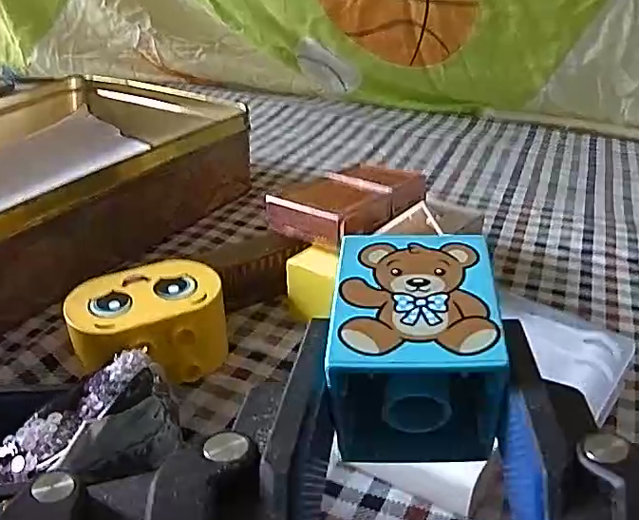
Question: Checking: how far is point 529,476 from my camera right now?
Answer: Point 529,476 is at a depth of 3.0in.

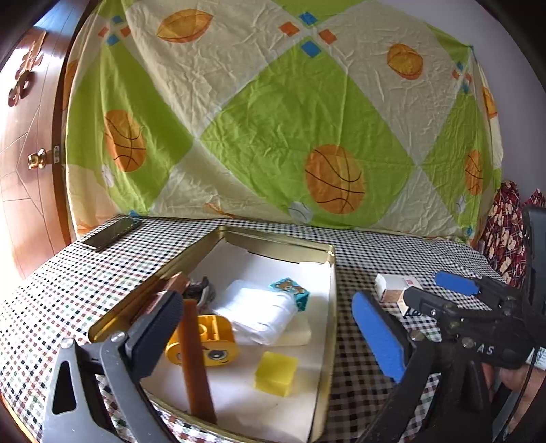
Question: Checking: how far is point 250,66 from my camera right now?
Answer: Point 250,66 is at a depth of 13.1in.

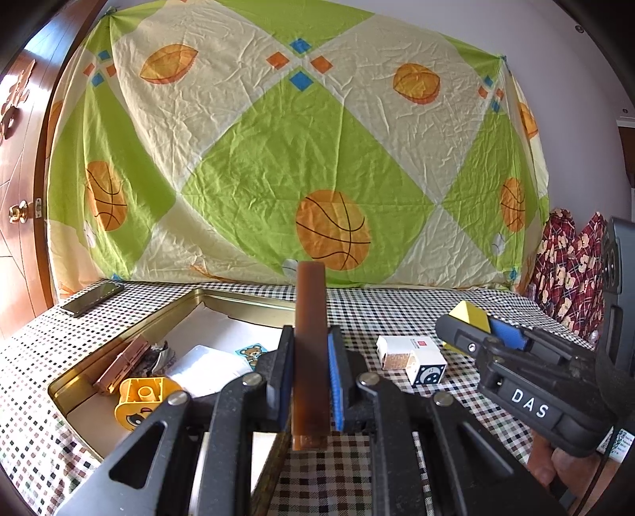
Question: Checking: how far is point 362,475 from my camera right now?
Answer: Point 362,475 is at a depth of 5.2in.

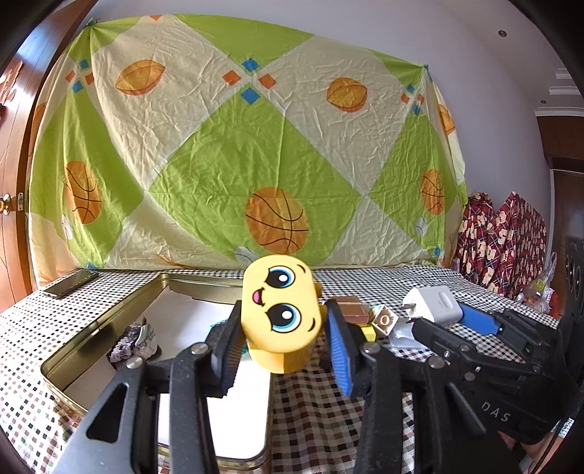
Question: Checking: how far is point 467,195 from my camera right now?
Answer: Point 467,195 is at a depth of 26.6in.

